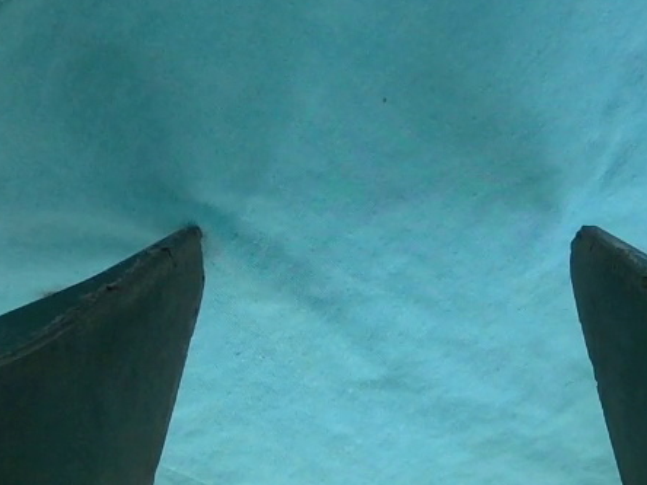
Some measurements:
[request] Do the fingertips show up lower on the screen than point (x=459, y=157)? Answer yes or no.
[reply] Yes.
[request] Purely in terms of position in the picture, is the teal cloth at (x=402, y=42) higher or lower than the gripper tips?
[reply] In the picture, the teal cloth at (x=402, y=42) appears higher than the gripper tips.
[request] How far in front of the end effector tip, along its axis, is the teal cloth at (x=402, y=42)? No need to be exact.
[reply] That'd be 3 cm.
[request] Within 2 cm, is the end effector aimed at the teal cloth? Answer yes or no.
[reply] No
